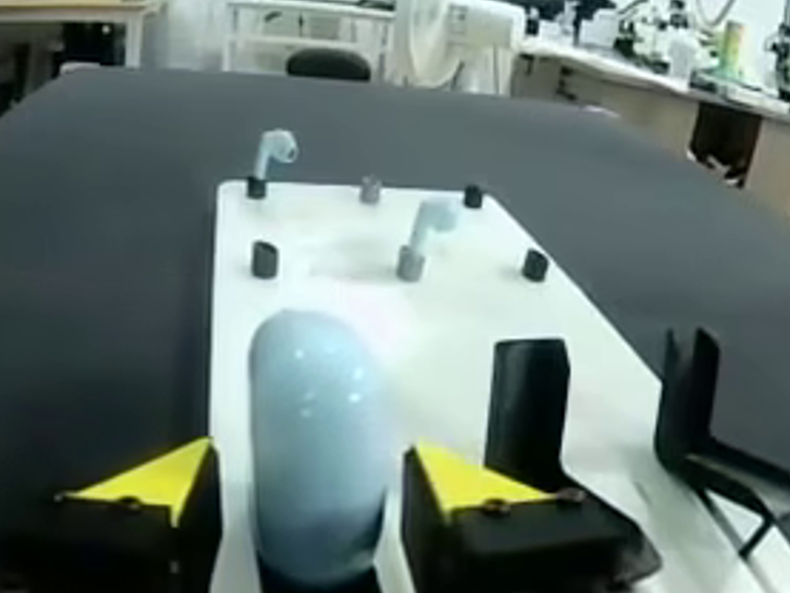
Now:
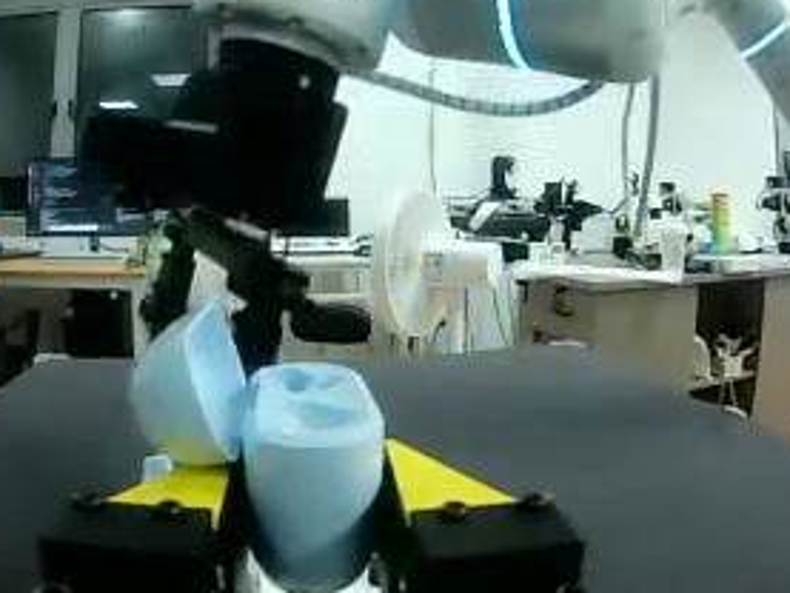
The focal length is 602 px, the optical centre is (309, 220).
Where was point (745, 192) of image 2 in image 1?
[756, 31]
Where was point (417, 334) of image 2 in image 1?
[430, 84]
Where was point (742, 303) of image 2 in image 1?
[736, 134]
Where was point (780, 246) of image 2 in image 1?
[779, 93]
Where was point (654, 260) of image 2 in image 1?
[661, 67]
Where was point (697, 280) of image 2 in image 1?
[700, 97]
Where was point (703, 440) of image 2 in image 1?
[754, 222]
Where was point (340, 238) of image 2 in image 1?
out of view
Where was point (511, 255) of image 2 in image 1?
[521, 28]
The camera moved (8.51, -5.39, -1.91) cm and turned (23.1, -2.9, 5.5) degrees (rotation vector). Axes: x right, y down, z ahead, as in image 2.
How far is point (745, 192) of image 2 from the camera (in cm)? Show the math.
Match in image 1: (756, 31)
Lens distortion: too large to triangulate
Depth by eye ≈ 269.9 cm
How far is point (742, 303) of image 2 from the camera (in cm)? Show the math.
Match in image 1: (736, 134)
Lens distortion: too large to triangulate
Depth by eye ≈ 150.9 cm
